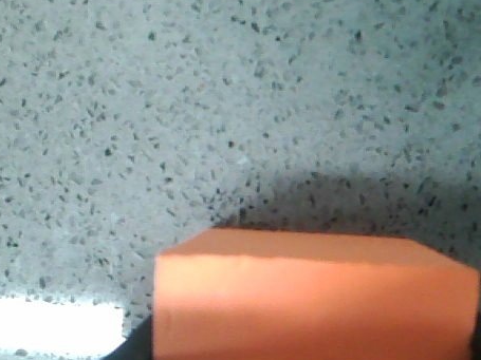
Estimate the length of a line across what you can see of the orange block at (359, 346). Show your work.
Actual size ≈ 5.7 cm
Edges: (154, 343), (470, 348)
Size in the image = √((470 − 154)² + (348 − 343)²) = 316 px
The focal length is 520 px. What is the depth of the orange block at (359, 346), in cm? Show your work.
Depth = focal length × actual size ÷ size in the image = 520 × 5.7 ÷ 316 = 9.4 cm
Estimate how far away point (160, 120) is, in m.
0.152
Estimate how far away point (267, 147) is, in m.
0.154
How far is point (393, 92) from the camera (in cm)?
15.6
